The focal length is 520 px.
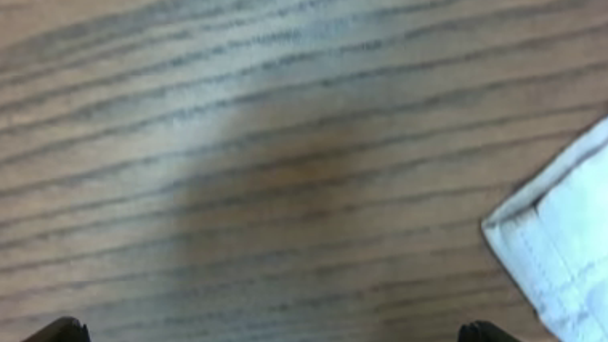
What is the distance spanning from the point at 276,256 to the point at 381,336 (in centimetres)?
4.2

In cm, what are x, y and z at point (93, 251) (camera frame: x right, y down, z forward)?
(-6.8, 2.6, 16.4)

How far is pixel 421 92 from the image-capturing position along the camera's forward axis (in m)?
0.162

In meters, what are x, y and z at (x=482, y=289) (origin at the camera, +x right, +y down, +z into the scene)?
(0.056, 0.038, 0.170)

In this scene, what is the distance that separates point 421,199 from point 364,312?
1.58 inches

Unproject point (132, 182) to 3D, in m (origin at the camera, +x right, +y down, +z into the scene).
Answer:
(-0.054, 0.004, 0.162)

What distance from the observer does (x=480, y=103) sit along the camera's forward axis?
0.534 feet

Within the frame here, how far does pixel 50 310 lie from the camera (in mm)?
166

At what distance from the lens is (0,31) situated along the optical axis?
155 mm

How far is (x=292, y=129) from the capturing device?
162mm

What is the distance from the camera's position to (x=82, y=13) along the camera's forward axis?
0.156 m

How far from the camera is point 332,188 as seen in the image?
0.164 metres

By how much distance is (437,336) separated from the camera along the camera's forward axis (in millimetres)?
170

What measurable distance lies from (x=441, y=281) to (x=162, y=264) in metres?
0.089

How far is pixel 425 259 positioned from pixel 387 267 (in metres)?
0.012

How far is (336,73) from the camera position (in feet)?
0.526

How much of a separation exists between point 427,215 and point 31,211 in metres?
0.126
